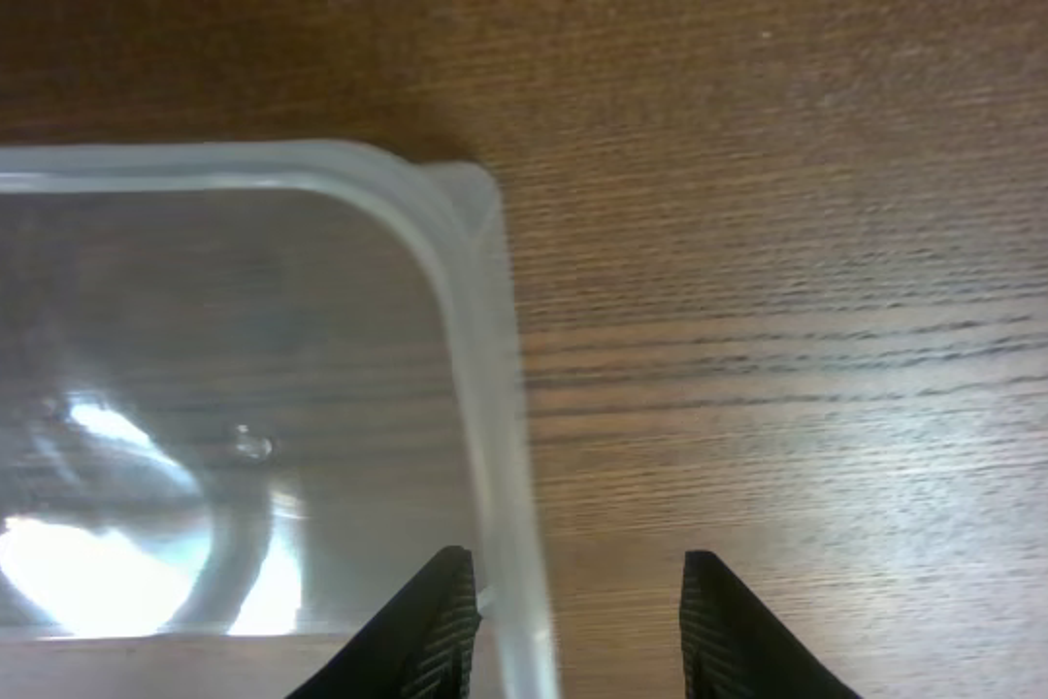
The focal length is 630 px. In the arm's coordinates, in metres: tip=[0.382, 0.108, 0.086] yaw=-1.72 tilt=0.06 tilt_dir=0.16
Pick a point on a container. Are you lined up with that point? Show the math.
Container: at (241, 397)
Where the gripper would land: (578, 349)
Gap right in the image ≈ -0.103 m
Gap up in the image ≈ -0.017 m
Image right, in the arm's axes = (cos(yaw), sin(yaw)) = (cos(-1.72), sin(-1.72)) = (-0.149, -0.989)
Image up, in the arm's axes = (-sin(yaw), cos(yaw)) = (0.989, -0.149)
Move = gap right × image right + gap up × image up = -0.103 × (-0.149, -0.989) + (-0.017) × (0.989, -0.149) = (-0.001, 0.104) m
Target = tip + move = (0.382, 0.108) + (-0.001, 0.104) = (0.381, 0.212) m
Distance to move = √((-0.001)² + 0.104²) = 0.104 m
Lined up (within 0.02 m)? 0.104 ≥ 0.02, so no
